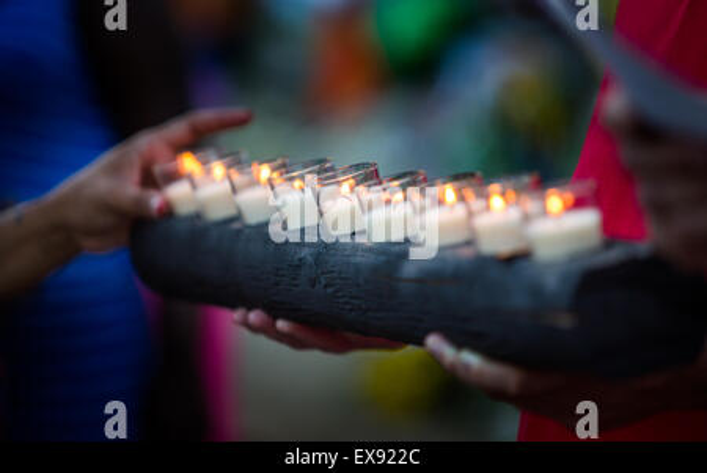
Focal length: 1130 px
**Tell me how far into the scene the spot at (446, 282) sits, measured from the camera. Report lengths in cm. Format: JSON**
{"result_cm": 72.3}

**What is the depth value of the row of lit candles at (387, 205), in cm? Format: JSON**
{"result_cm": 79.6}

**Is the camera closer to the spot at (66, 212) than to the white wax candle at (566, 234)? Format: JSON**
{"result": false}

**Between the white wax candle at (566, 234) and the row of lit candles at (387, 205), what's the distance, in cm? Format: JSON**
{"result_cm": 15.3}

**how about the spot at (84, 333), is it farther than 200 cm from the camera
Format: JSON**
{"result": false}

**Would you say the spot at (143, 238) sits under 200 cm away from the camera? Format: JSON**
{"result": true}

